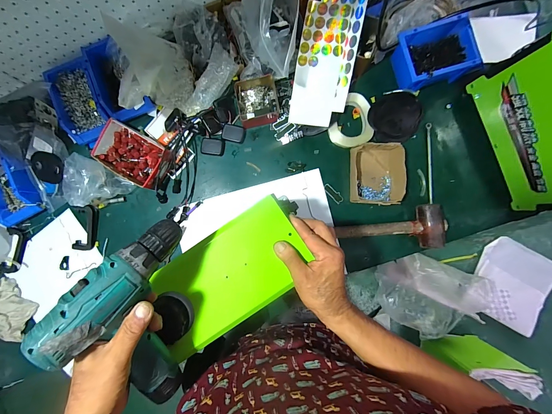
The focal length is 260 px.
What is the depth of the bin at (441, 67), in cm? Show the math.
Edge pixels: (391, 66), (476, 41)
Actual size ≈ 19.9 cm
Size in the image = √((476 − 391)² + (66 − 41)²) = 89 px
Distance from the camera = focal length × actual size / size in the image = 260 × 19.9 / 89 = 58.1 cm
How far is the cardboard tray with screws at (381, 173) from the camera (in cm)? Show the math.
Edge pixels: (378, 143), (378, 205)
Actual size ≈ 14.5 cm
Size in the image = 205 − 143 = 62 px
Distance from the camera = focal length × actual size / size in the image = 260 × 14.5 / 62 = 60.8 cm
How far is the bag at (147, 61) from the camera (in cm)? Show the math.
Edge pixels: (129, 24), (129, 108)
Actual size ≈ 18.6 cm
Size in the image = 108 − 24 = 84 px
Distance from the camera = focal length × actual size / size in the image = 260 × 18.6 / 84 = 57.6 cm
